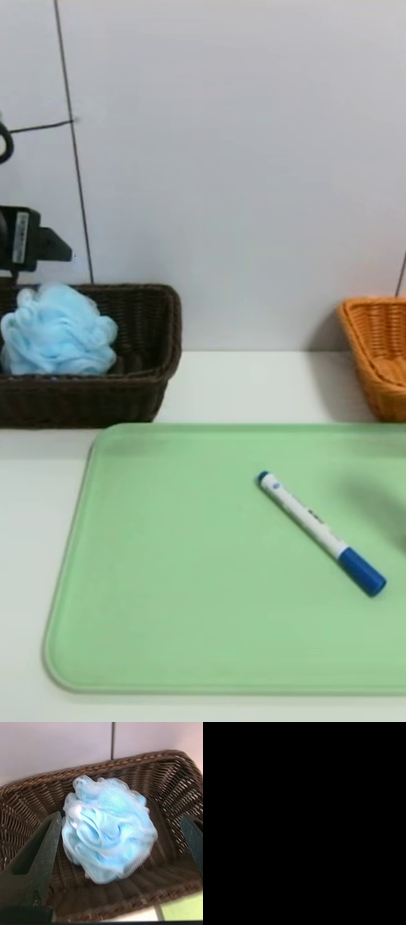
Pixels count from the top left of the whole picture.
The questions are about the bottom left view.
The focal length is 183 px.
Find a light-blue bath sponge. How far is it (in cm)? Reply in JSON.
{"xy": [107, 843], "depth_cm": 21.6}
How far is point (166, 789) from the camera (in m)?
0.315
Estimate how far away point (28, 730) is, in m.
0.186
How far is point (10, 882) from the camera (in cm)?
7.3
